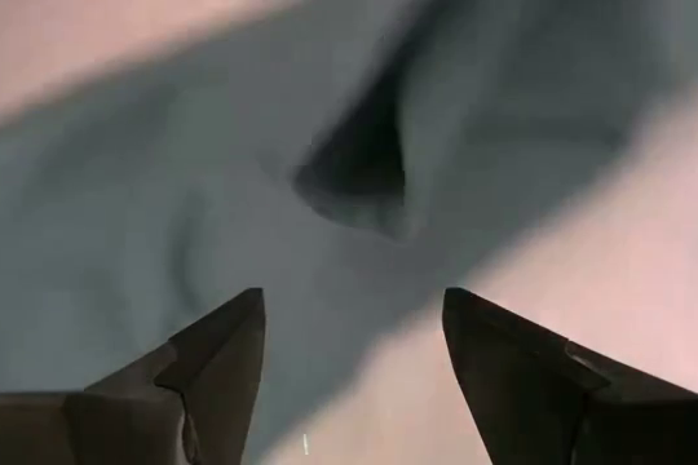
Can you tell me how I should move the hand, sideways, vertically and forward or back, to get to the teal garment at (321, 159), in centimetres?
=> 0.7 left, 1.3 up, 15.4 forward
